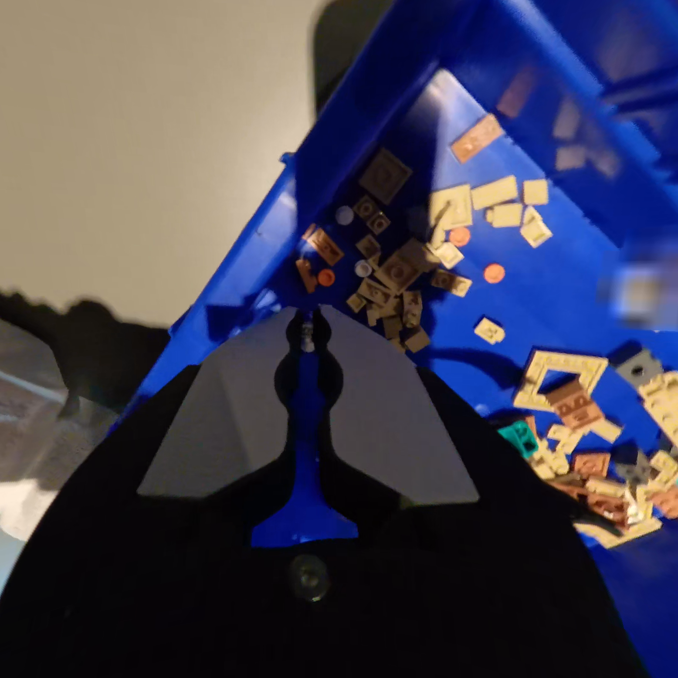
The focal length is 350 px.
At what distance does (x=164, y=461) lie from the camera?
6.7 centimetres

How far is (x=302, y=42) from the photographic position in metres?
0.127

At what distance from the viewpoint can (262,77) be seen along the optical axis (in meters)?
0.132

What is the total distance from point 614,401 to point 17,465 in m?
0.332

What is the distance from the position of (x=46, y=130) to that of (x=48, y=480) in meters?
0.185

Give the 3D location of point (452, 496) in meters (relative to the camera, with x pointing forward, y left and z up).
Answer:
(0.067, -0.020, -0.029)

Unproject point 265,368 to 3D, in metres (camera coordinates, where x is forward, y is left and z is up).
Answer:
(0.093, 0.020, -0.008)

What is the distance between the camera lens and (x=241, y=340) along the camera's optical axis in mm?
103

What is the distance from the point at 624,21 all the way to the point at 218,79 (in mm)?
125

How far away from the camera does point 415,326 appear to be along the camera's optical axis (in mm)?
170

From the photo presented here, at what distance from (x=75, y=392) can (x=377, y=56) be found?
237 millimetres

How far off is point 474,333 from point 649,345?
0.077 metres

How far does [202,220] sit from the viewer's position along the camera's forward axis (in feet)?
0.516

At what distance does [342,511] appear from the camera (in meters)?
0.076

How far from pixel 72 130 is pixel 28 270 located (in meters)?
0.079

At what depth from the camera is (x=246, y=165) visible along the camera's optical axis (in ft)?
0.479

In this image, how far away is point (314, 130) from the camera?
96 millimetres

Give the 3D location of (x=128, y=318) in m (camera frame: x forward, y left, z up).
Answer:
(0.182, 0.116, 0.011)
